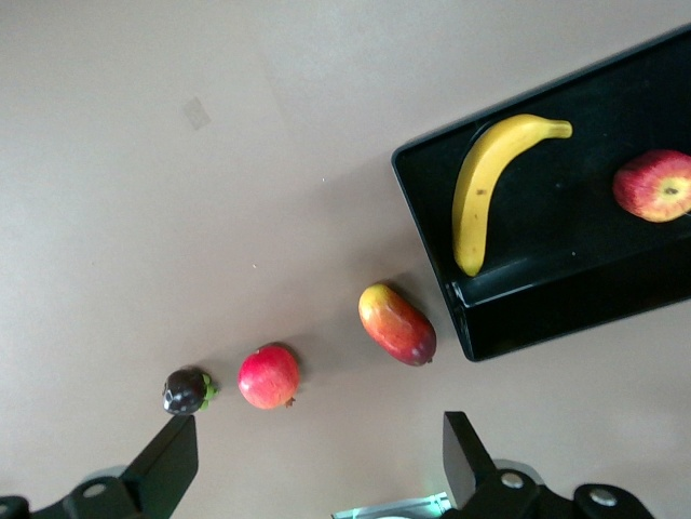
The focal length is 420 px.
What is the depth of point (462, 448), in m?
0.122
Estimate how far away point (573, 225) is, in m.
0.481
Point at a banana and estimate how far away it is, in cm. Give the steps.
Position in the image: (514, 134)
Endpoints: (452, 242), (537, 117)
Size in the image = √((537 − 452)² + (242 − 117)²) = 151 px
Real size ≈ 15.2 cm
Distance = focal length × real size / size in the image = 420 × 15.2 / 151 = 42.3 cm
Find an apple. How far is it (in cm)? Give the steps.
Position in the image: (651, 186)
Endpoints: (651, 150), (651, 221)
Size in the image = 221 − 150 = 71 px
Real size ≈ 7.2 cm
Distance = focal length × real size / size in the image = 420 × 7.2 / 71 = 42.6 cm
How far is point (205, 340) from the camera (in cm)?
58.1
